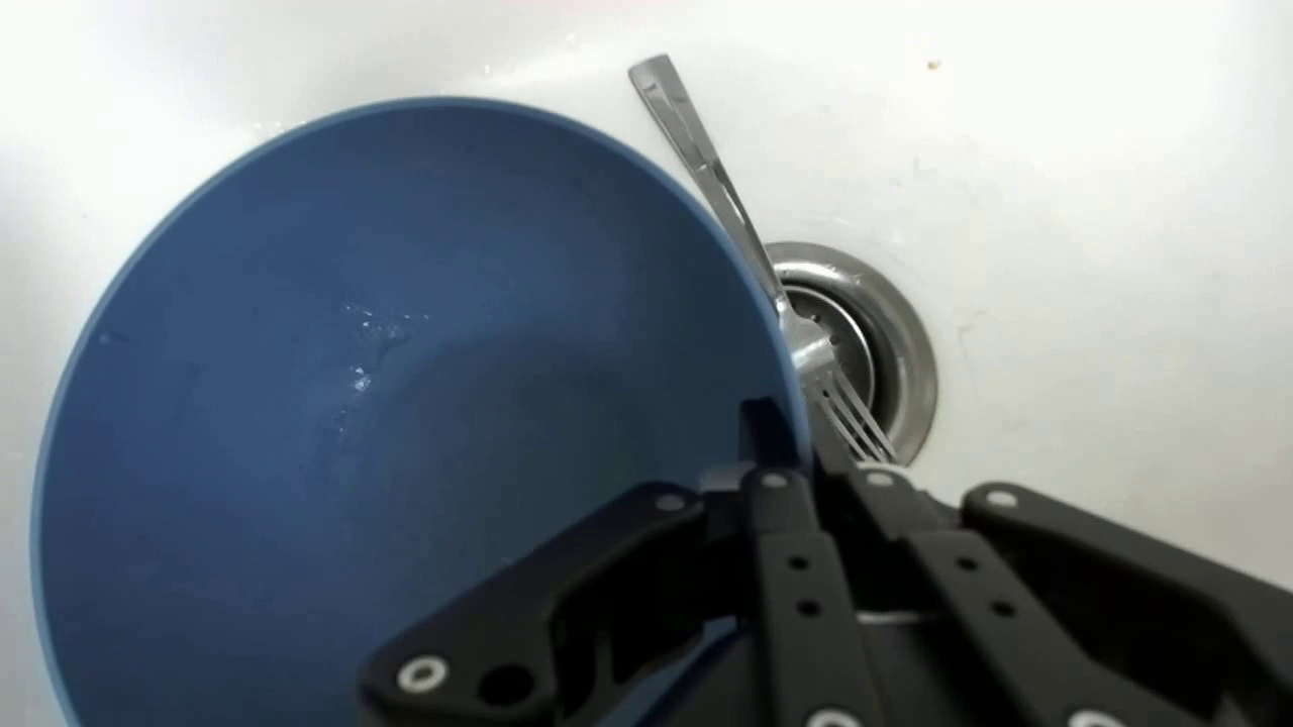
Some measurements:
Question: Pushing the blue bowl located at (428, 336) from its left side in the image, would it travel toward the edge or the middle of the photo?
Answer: The middle.

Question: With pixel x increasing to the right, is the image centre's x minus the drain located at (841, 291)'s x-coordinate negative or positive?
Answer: Negative.

